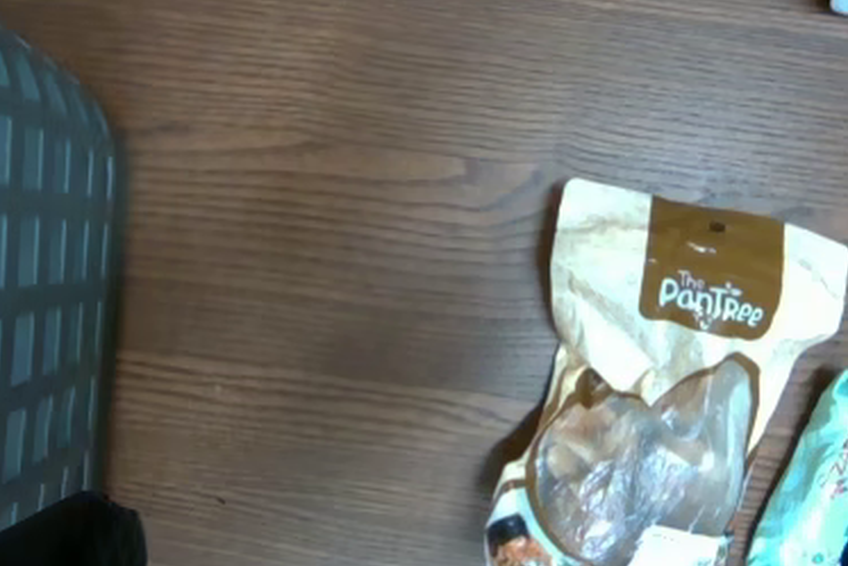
Before grasping the packet at x=694, y=287, does the gripper need to go left? Reply YES or NO. NO
Would the hand remain short of the packet at x=694, y=287 following a 0.42 meters forward move along its axis? Reply YES or NO. NO
